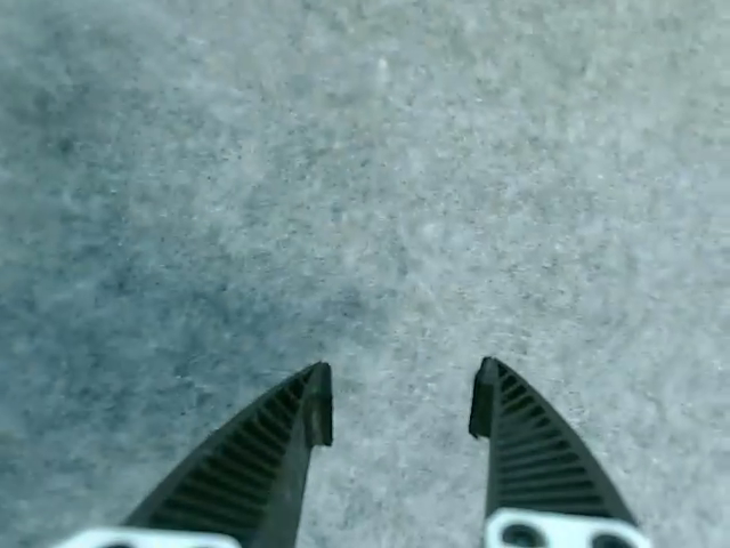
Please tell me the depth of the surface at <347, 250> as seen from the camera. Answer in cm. It's about 17.4 cm away.
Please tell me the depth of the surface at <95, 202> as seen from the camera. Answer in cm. It's about 16.4 cm away.
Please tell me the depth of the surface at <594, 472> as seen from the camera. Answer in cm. It's about 8.8 cm away.
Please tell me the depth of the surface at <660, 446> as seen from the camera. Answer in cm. It's about 17.6 cm away.
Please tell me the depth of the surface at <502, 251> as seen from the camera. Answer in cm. It's about 18.3 cm away.
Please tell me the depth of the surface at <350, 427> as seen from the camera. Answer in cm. It's about 16.0 cm away.
